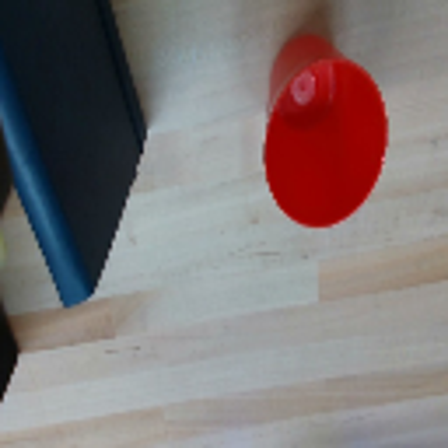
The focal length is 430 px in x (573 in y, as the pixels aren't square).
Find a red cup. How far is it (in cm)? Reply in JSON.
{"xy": [327, 134], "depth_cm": 31.5}
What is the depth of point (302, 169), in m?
0.296
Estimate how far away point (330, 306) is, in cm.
40.1
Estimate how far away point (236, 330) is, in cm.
40.9
